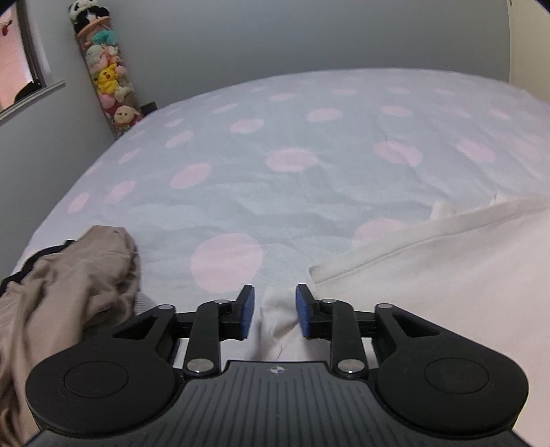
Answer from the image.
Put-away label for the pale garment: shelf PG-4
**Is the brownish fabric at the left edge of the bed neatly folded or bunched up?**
It is bunched up in a loose heap.

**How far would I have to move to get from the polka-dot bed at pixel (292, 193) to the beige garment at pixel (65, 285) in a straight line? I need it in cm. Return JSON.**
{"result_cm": 24.5}

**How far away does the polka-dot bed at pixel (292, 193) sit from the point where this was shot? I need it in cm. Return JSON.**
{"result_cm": 28.8}

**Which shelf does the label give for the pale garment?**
Shelf PG-4

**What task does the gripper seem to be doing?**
It seems to be handling a pale garment on a bed, perhaps to fold or move it.

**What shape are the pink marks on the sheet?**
Round dots

